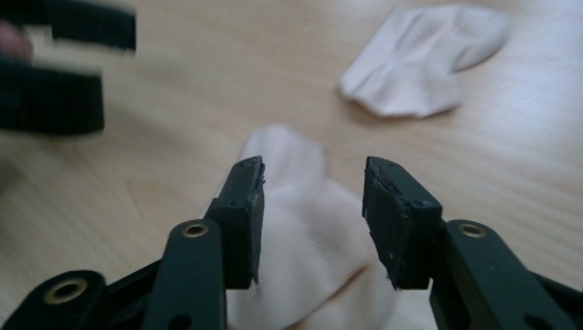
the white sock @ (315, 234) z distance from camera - 5 inches
